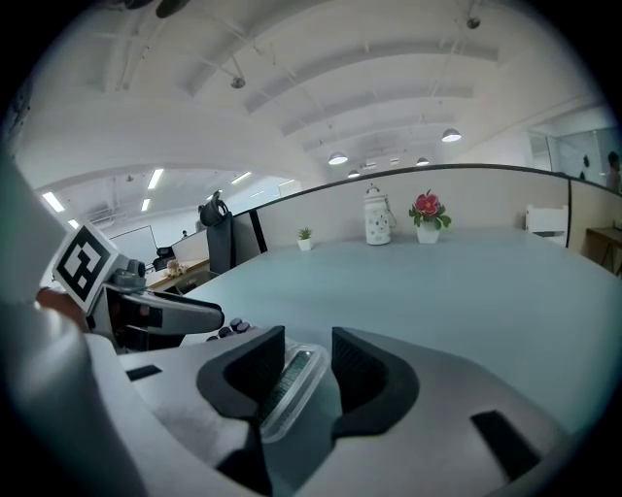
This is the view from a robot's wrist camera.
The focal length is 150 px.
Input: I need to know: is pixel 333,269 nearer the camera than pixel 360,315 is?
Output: no
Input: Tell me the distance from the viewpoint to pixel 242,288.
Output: 371mm
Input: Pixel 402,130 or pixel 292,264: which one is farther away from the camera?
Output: pixel 402,130
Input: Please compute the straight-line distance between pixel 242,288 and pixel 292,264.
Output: 169mm
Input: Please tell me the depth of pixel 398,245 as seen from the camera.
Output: 415mm
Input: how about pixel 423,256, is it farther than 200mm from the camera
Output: yes
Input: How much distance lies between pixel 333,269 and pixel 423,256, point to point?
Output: 227mm
